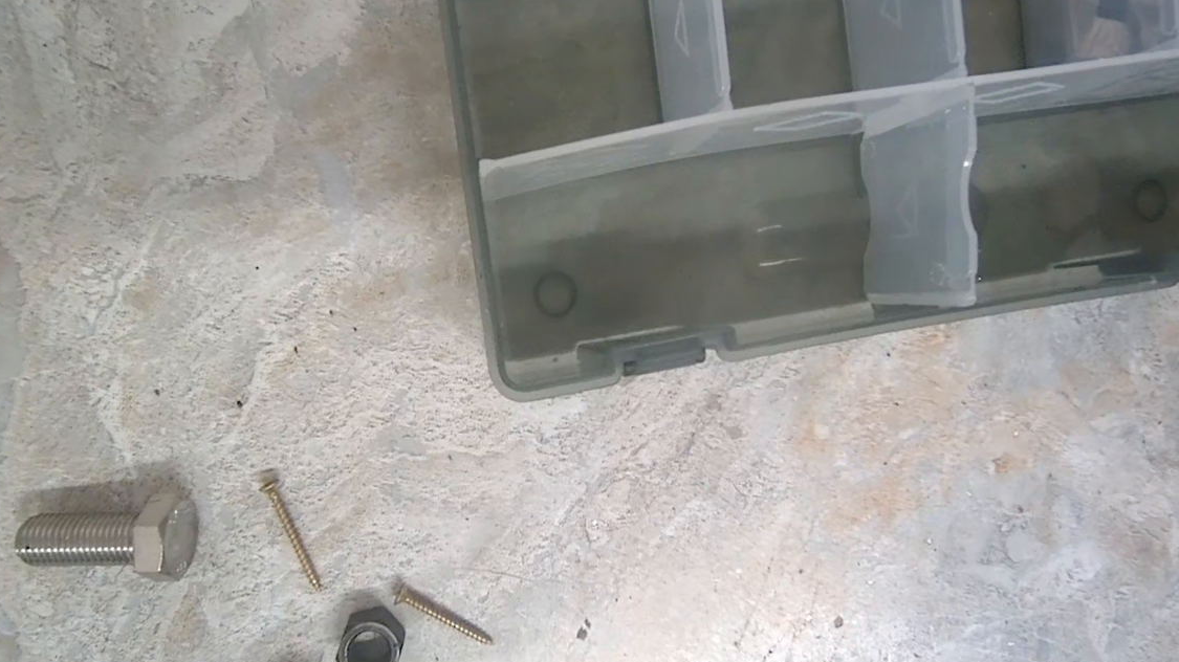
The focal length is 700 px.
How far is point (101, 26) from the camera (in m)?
0.23
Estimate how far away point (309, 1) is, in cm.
23.9
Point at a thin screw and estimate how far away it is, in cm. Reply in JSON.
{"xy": [411, 598], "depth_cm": 24.8}
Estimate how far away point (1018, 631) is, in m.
0.28
